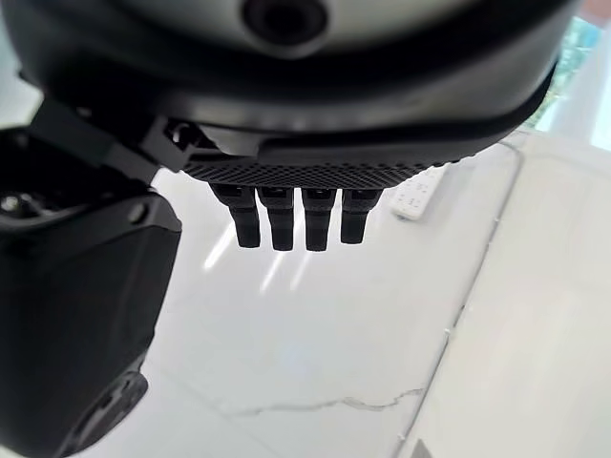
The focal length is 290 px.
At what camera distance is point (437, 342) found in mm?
585

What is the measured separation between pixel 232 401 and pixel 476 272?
595mm

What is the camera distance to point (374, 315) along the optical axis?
0.625m

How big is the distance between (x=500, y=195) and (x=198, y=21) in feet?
2.382

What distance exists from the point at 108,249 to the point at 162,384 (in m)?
0.782

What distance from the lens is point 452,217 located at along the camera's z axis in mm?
632

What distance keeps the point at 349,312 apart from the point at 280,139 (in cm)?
61.7

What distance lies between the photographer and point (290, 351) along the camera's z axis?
646 millimetres

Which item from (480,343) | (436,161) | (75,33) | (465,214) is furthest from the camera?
(465,214)

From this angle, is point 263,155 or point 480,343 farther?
point 480,343

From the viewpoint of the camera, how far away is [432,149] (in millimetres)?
58

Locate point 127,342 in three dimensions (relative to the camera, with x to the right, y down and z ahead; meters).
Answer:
(-0.042, 0.024, 0.069)

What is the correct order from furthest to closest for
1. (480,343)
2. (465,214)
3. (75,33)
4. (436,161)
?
1. (465,214)
2. (480,343)
3. (436,161)
4. (75,33)

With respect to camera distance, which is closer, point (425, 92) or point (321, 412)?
point (425, 92)

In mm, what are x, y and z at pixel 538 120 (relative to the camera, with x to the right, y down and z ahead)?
(504, -255, 618)

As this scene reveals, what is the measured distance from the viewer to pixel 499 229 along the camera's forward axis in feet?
1.961

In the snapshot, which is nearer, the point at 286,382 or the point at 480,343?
the point at 480,343

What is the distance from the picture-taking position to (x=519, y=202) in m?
0.560

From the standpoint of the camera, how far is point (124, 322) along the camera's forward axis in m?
0.066

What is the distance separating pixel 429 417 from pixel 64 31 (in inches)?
27.21

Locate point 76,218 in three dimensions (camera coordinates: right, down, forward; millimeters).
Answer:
(-39, -4, 50)

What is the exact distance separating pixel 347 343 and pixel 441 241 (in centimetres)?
30.1

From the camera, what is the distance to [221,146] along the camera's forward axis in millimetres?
62
